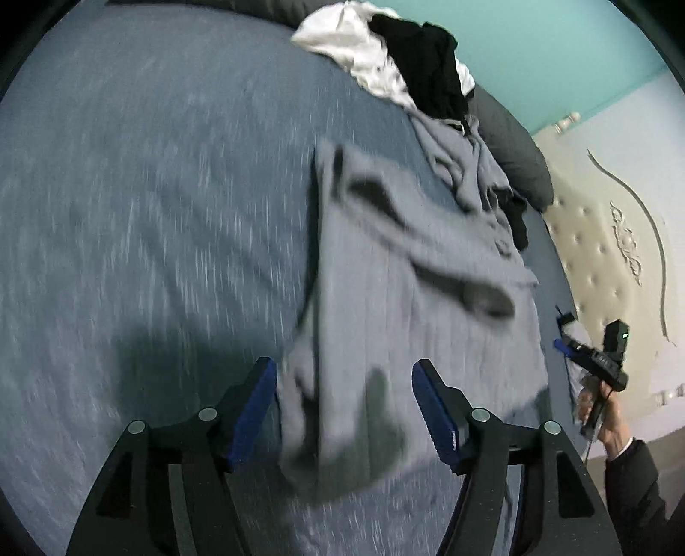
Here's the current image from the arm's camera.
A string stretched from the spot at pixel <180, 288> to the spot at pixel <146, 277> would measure twenty-two millimetres.
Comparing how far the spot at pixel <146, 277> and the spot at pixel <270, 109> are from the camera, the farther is the spot at pixel <270, 109>.
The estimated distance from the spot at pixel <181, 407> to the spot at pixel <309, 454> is seventy-seven millimetres.
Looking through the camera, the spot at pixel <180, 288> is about one hundred twenty-five millimetres away.
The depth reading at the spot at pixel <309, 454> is one hundred thirty-two millimetres.
